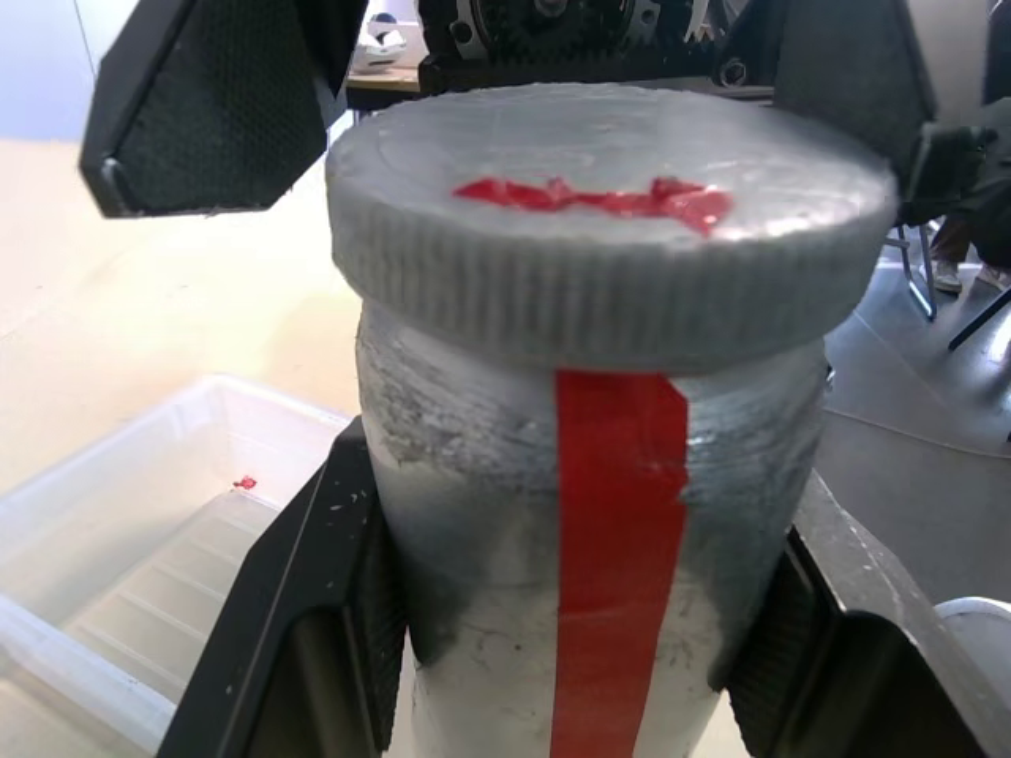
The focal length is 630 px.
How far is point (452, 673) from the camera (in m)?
0.070
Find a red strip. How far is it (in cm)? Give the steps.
Position in the image: (597, 600)
Endpoints: (561, 564), (675, 566)
Size in the image = √((675 − 561)² + (566 − 564)²) = 114 px
Actual size ≈ 1.0 cm
Distance = focal length × actual size ÷ size in the image = 630 × 1.0 ÷ 114 = 5.5 cm
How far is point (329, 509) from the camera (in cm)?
6.6
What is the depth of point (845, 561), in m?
0.061
